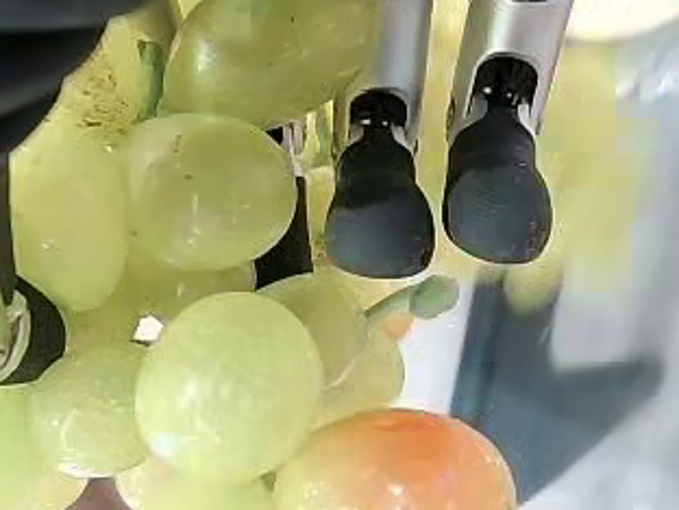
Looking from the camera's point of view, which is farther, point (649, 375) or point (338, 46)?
point (649, 375)

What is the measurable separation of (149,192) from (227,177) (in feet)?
0.039

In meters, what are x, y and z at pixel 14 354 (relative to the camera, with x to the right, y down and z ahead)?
(-0.042, 0.013, 0.088)

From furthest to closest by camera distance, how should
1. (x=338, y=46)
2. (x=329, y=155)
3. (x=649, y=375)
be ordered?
(x=649, y=375)
(x=329, y=155)
(x=338, y=46)

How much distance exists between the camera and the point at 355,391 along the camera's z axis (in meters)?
0.115

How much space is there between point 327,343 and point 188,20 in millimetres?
56

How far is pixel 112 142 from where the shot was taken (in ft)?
0.346

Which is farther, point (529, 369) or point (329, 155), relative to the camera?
point (529, 369)

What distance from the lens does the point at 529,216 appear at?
126mm

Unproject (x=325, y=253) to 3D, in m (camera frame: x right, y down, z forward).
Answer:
(-0.003, 0.000, 0.128)

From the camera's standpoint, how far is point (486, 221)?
12.9cm

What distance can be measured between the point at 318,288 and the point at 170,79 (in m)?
0.042

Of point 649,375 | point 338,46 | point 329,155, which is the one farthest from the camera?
point 649,375

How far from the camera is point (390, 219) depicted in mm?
121

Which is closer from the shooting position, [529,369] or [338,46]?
[338,46]

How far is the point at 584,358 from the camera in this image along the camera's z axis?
487 mm

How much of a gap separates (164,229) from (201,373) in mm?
24

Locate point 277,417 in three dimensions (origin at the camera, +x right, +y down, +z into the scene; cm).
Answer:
(-0.9, 2.3, 9.5)

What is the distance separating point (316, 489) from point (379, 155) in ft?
0.206

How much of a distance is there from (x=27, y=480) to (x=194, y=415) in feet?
0.085

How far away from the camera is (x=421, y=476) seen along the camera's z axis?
0.097 m

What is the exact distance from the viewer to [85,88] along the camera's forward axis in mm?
102

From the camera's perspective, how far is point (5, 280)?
0.076m
